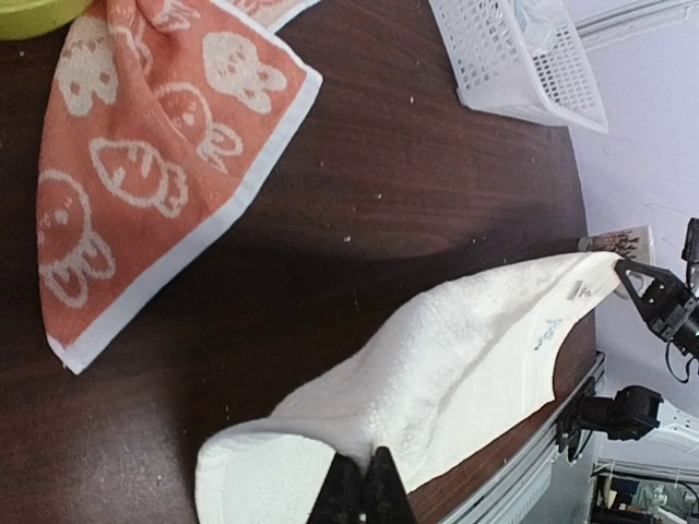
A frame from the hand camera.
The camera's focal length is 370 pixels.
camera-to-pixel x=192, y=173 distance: 18 cm.
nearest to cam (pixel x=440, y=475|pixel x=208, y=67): Pixel x=208, y=67.
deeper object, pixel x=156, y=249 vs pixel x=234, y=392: Pixel x=234, y=392.
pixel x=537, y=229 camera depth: 47 cm.
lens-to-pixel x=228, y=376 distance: 20 cm.
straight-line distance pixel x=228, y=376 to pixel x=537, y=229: 44 cm.
